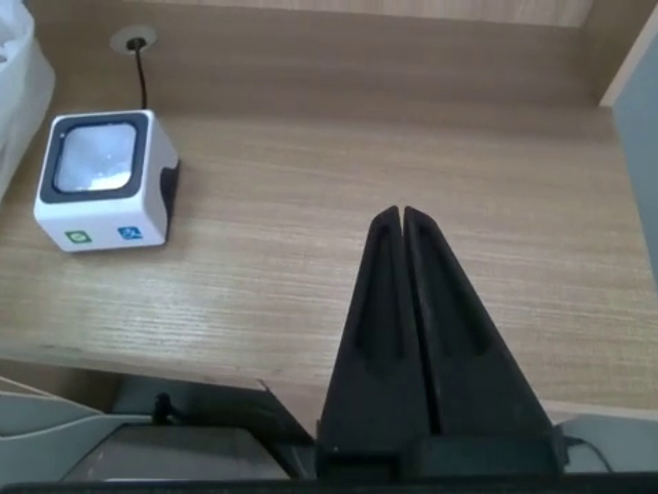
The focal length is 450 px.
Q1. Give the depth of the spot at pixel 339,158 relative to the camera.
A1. About 44.0 centimeters.

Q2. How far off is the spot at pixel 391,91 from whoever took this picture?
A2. About 48.6 centimeters.

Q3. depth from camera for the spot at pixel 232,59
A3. About 51.6 centimeters.

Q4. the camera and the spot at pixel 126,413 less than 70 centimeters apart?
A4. No.

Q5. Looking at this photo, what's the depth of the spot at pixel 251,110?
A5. About 47.4 centimeters.

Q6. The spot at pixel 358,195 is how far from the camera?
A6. About 41.8 centimeters.

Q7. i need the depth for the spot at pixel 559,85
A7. About 47.4 centimeters.

